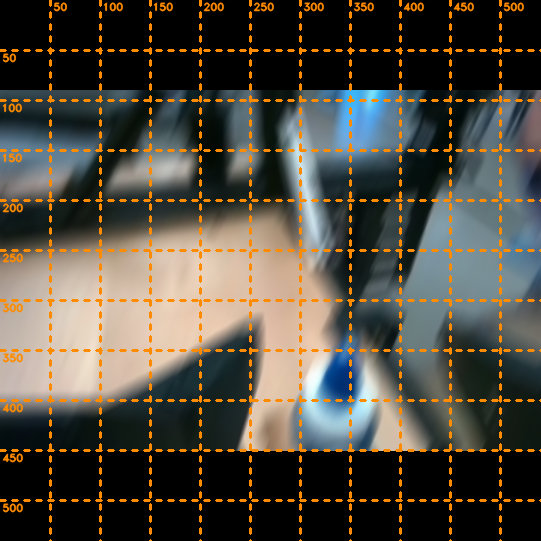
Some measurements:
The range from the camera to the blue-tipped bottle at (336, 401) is 11.1 cm.
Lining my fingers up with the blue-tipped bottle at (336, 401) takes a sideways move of 0.4 cm left.
